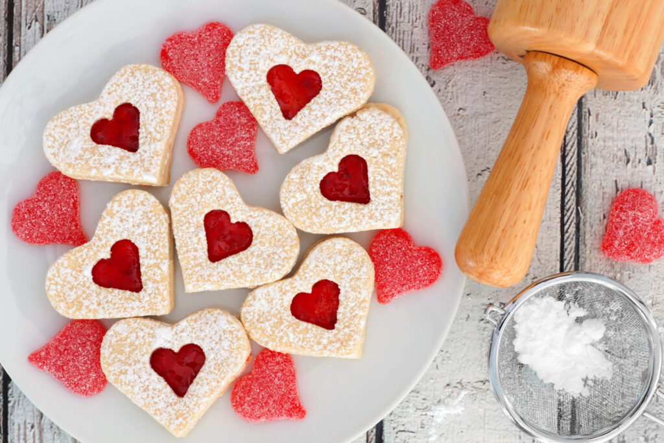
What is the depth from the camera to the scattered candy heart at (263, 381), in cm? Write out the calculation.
Opposite edges: (230, 399), (300, 400)
Physical size across the line of sight ≈ 3.2 cm
Size in the image = √((300 - 230)² + (400 - 399)²) = 70 px
Focal length ≈ 960 px
Depth = focal length × physical size / size in the image = 960 × 3.2 / 70 = 43.9 cm
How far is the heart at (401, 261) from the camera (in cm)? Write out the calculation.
Opposite edges: (385, 229), (385, 303)
Physical size across the line of sight ≈ 3.4 cm
Size in the image = 303 - 229 = 74 px
Depth = focal length × physical size / size in the image = 960 × 3.4 / 74 = 44.1 cm
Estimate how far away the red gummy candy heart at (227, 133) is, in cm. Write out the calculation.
Opposite edges: (227, 101), (227, 170)
Physical size across the line of sight ≈ 3.1 cm
Size in the image = 170 - 101 = 69 px
Depth = focal length × physical size / size in the image = 960 × 3.1 / 69 = 43.1 cm
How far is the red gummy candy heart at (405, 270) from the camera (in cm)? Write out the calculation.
Opposite edges: (385, 229), (385, 304)
Physical size across the line of sight ≈ 3.4 cm
Size in the image = 304 - 229 = 75 px
Depth = focal length × physical size / size in the image = 960 × 3.4 / 75 = 43.5 cm
